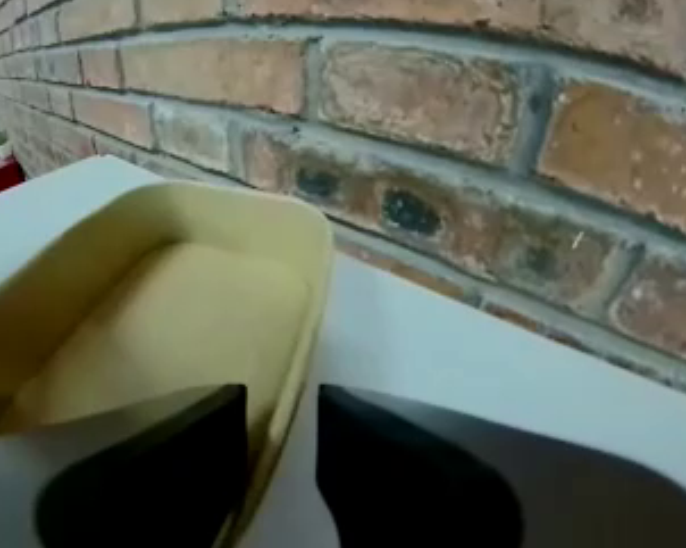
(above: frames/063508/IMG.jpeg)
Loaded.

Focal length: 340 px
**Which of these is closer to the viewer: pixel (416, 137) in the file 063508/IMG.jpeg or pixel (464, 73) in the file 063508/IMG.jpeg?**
pixel (464, 73) in the file 063508/IMG.jpeg

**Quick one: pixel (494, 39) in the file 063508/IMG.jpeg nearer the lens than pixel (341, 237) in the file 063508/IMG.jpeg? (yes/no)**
Yes

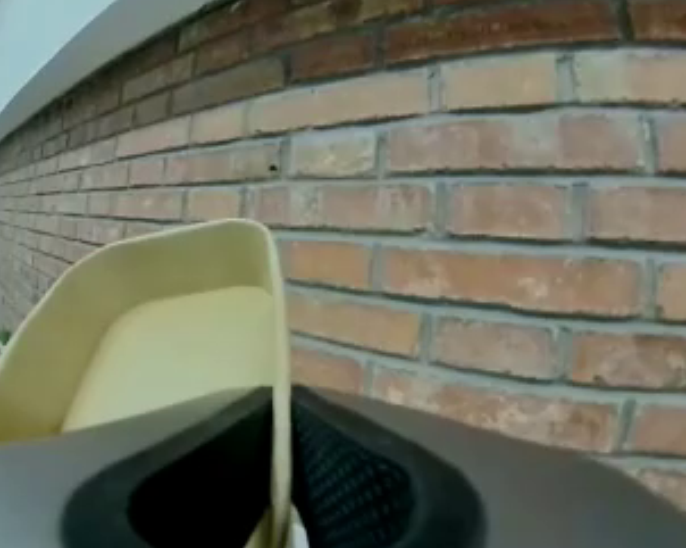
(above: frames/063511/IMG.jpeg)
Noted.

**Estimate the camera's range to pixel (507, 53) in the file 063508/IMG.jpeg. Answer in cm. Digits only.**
12.0

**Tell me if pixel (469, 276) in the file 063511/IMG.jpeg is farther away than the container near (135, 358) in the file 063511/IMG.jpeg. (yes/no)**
Yes

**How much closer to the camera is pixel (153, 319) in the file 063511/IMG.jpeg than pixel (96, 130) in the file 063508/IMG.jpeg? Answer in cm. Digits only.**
17.8

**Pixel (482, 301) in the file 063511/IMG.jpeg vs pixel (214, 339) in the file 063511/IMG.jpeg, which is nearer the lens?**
pixel (214, 339) in the file 063511/IMG.jpeg

